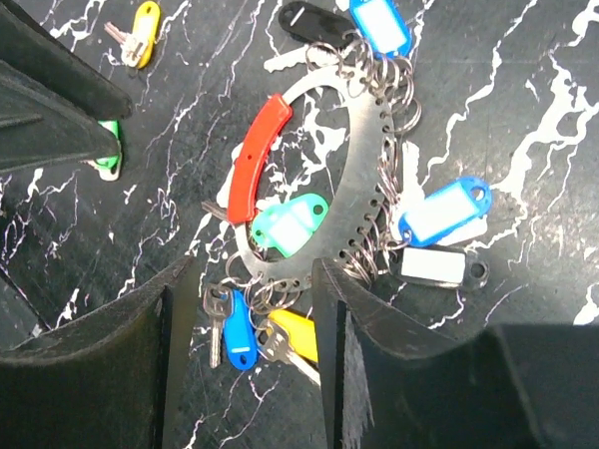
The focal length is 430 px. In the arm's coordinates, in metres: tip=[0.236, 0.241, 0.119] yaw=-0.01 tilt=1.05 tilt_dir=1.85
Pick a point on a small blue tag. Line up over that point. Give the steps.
Small blue tag: pixel (384, 30)
Going straight down, the gripper lands at: (341, 262)
Error right in the image ≈ 0.030 m
Error up in the image ≈ 0.128 m
Image right, in the arm's axes = (cos(yaw), sin(yaw)) = (cos(-0.01), sin(-0.01)) = (1.000, -0.010)
Image up, in the arm's axes = (-sin(yaw), cos(yaw)) = (0.010, 1.000)
Move = error right × image right + error up × image up = 0.030 × (1.000, -0.010) + 0.128 × (0.010, 1.000) = (0.031, 0.128) m
Target = tip + move = (0.236, 0.241) + (0.031, 0.128) = (0.267, 0.369) m
Distance to move = √(0.031² + 0.128²) = 0.132 m
Lined up already (within 0.02 m)? 0.132 ≥ 0.02, so no
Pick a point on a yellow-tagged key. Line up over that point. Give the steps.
Yellow-tagged key: pixel (299, 326)
Going straight down, the gripper lands at: (341, 262)
Error right in the image ≈ -0.024 m
Error up in the image ≈ -0.036 m
Image right, in the arm's axes = (cos(yaw), sin(yaw)) = (cos(-0.01), sin(-0.01)) = (1.000, -0.010)
Image up, in the arm's axes = (-sin(yaw), cos(yaw)) = (0.010, 1.000)
Move = error right × image right + error up × image up = -0.024 × (1.000, -0.010) + (-0.036) × (0.010, 1.000) = (-0.024, -0.036) m
Target = tip + move = (0.236, 0.241) + (-0.024, -0.036) = (0.212, 0.205) m
Distance to move = √((-0.024)² + (-0.036)²) = 0.043 m
Lined up already (within 0.02 m)? 0.043 ≥ 0.02, so no
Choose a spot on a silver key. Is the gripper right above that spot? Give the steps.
Silver key: pixel (217, 301)
Going straight down, the gripper lands at: (341, 262)
Error right in the image ≈ -0.081 m
Error up in the image ≈ -0.024 m
Image right, in the arm's axes = (cos(yaw), sin(yaw)) = (cos(-0.01), sin(-0.01)) = (1.000, -0.010)
Image up, in the arm's axes = (-sin(yaw), cos(yaw)) = (0.010, 1.000)
Move = error right × image right + error up × image up = -0.081 × (1.000, -0.010) + (-0.024) × (0.010, 1.000) = (-0.081, -0.023) m
Target = tip + move = (0.236, 0.241) + (-0.081, -0.023) = (0.155, 0.218) m
Distance to move = √((-0.081)² + (-0.023)²) = 0.084 m
Lined up (within 0.02 m)? 0.084 ≥ 0.02, so no
